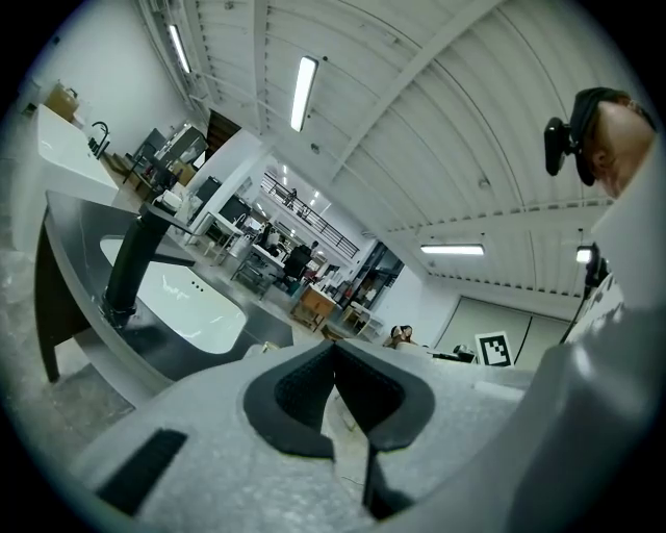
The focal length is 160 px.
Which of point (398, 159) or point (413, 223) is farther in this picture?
point (413, 223)

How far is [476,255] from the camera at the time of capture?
232.9 cm

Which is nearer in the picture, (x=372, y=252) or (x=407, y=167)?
(x=407, y=167)

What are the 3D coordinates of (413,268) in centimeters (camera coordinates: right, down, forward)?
(231.2, 16.8, 420.5)

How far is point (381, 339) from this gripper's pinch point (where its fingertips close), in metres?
4.86

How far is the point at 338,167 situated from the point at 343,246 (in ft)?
10.49

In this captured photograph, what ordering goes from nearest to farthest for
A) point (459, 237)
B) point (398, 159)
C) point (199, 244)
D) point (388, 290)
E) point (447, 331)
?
point (398, 159), point (459, 237), point (199, 244), point (447, 331), point (388, 290)

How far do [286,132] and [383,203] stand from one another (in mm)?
2471

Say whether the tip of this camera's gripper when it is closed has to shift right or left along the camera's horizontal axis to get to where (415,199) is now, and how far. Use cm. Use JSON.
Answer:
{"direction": "right", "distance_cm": 136.0}

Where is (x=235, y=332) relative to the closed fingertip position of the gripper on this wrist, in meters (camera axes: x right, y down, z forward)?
(-0.271, 0.138, 0.255)

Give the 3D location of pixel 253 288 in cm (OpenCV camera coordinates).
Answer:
(-157.1, 52.8, 288.6)

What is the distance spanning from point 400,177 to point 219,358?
2731mm

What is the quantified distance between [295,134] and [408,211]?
2.67 m

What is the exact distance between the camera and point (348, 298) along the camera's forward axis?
17.699 ft

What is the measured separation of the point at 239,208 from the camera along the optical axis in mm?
2919

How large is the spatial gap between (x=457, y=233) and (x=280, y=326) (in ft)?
9.76

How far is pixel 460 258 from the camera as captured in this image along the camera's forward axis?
107.74 inches

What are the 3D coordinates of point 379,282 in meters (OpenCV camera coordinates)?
(1.669, 0.737, 5.490)

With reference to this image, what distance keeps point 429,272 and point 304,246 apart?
3656mm

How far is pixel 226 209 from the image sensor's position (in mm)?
2823

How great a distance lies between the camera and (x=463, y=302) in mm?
3160

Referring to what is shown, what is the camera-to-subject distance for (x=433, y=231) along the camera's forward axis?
2637 mm

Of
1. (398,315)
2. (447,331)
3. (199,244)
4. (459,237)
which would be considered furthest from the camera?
(398,315)

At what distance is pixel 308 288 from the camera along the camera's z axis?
3148mm

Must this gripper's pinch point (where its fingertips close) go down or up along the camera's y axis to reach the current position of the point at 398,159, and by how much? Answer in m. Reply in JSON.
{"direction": "up", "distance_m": 1.495}

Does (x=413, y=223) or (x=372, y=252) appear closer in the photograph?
(x=413, y=223)

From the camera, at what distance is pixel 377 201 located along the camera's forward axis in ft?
10.00
